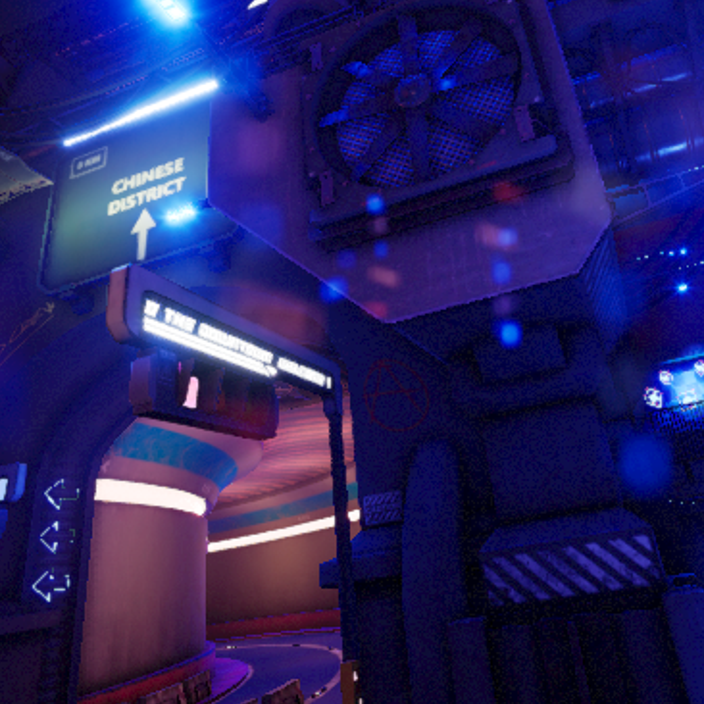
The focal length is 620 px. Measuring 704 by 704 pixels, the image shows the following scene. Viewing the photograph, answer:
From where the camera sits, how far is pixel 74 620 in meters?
23.7

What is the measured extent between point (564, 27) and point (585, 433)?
751 centimetres

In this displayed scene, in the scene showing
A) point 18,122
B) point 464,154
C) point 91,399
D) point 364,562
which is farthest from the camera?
point 18,122

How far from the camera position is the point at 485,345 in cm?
1141

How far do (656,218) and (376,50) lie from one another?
22.9 m

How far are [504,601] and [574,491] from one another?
2.14 metres

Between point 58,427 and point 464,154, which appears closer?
point 464,154

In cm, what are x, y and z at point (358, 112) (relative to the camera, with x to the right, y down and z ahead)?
(14, -420, 1029)

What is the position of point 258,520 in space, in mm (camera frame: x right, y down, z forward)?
(-8333, 15462, 63945)

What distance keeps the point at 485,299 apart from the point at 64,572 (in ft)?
66.6

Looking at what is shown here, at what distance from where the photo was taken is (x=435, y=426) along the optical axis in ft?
47.7

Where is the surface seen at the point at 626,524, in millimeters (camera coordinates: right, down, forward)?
(4592, 2794, 10222)

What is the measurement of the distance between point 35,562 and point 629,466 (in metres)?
18.9

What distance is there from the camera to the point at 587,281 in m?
9.58

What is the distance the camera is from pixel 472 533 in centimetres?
1320

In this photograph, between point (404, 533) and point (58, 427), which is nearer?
point (404, 533)

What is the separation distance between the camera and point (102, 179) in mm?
21058

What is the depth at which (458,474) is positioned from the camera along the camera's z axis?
1360cm

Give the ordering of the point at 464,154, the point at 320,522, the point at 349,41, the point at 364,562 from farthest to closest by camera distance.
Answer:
the point at 320,522 → the point at 364,562 → the point at 349,41 → the point at 464,154

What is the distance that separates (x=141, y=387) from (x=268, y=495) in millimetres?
54347

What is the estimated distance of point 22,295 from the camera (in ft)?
72.7

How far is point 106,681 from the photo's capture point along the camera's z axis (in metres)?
25.8

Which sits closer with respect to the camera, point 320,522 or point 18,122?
point 18,122
